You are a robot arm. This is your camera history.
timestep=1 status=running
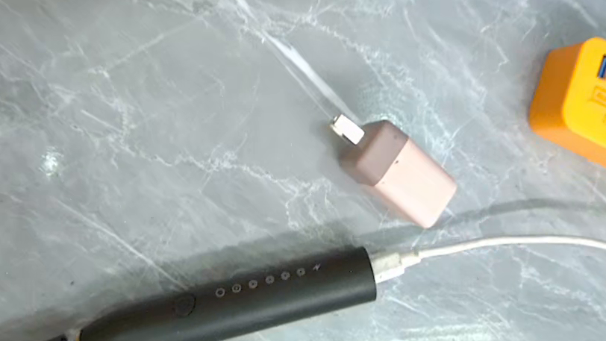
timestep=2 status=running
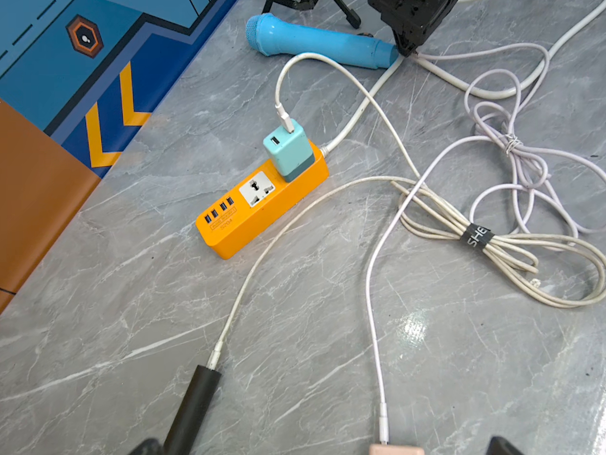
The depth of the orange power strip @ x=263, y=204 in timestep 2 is 35.9 centimetres.
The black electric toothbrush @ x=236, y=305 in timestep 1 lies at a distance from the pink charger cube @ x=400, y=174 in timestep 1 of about 9.3 centimetres.
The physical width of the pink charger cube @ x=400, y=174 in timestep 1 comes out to 2.8 centimetres.
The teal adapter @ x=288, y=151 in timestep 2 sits 32.8 centimetres from the camera.
